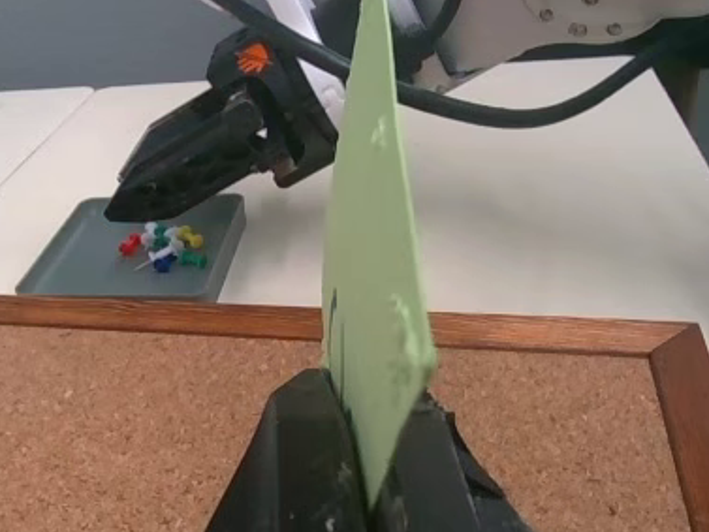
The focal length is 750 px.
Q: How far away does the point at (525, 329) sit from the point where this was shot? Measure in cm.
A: 26.5 centimeters
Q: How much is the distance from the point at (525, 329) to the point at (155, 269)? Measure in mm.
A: 160 millimeters
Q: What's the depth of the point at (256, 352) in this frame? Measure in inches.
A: 10.6 inches
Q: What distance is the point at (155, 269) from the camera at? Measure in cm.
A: 32.3 centimeters
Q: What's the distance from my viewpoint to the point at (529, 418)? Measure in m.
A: 0.233 meters
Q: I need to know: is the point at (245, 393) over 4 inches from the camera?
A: Yes
